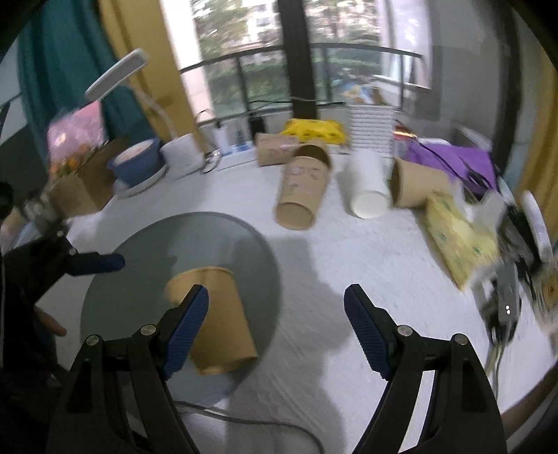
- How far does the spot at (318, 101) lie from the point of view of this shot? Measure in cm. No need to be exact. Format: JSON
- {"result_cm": 49}
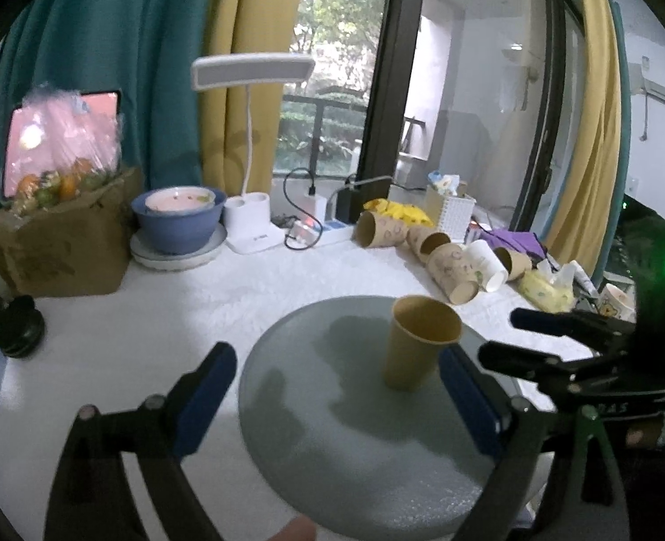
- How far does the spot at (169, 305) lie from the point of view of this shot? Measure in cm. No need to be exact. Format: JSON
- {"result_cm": 30}
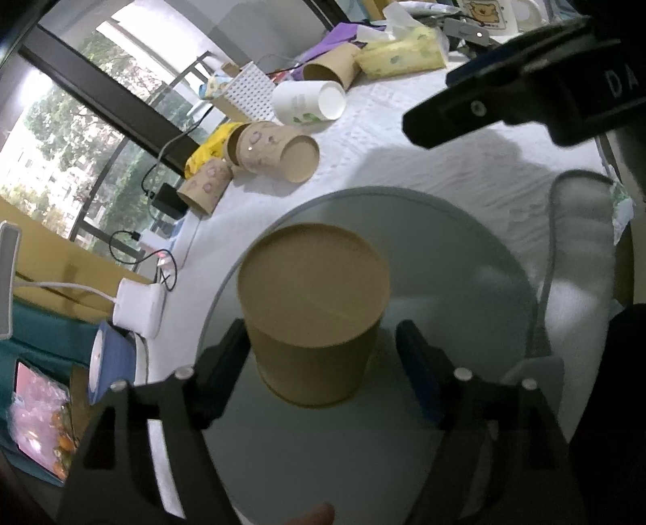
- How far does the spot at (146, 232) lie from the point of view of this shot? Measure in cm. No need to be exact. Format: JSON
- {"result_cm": 34}
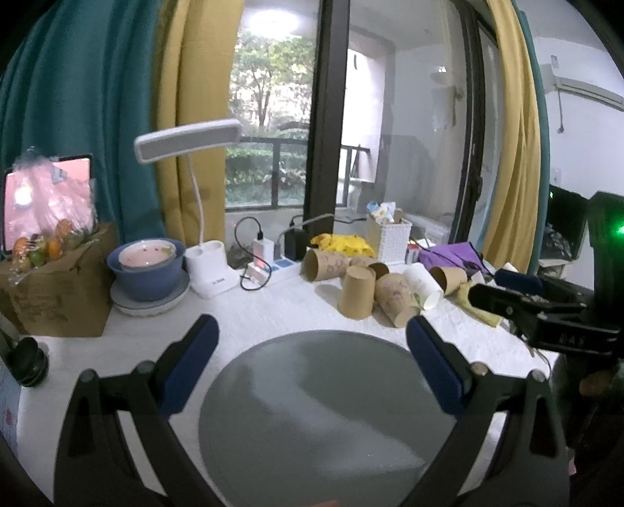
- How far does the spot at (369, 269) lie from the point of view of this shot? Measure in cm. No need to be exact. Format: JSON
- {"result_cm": 43}
